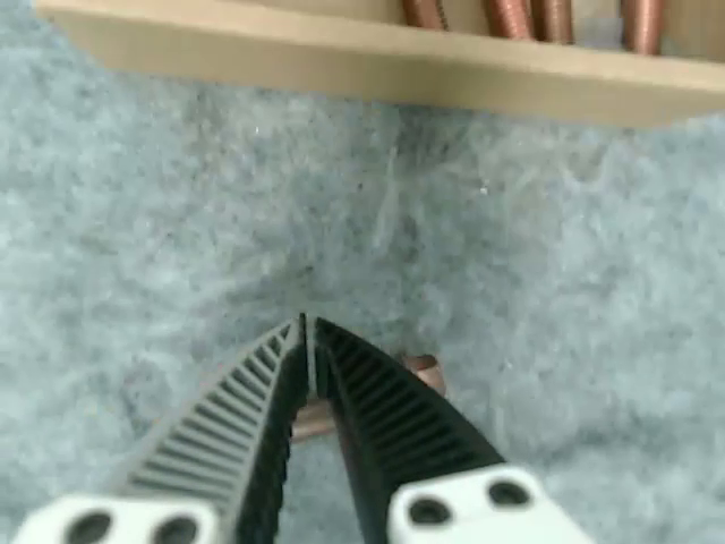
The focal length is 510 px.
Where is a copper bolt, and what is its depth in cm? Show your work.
Position in the image: (552, 17)
Endpoints: (534, 22), (572, 22)
Size in pixels = 572 - 534 = 38 px
Physical size ~ 1.2 cm
Depth = focal length * physical size / size in pixels = 510 * 1.2 / 38 = 16.1 cm
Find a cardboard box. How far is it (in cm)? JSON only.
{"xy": [338, 48], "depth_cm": 12.7}
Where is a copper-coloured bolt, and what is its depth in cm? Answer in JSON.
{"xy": [432, 19], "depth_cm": 15.0}
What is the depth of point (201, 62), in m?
0.14
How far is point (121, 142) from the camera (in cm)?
14.8
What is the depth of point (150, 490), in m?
0.08
